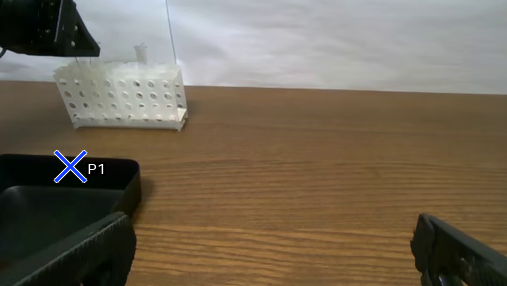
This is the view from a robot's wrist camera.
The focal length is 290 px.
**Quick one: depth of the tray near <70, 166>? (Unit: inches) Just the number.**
12.9

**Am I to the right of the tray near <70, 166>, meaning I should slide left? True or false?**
True.

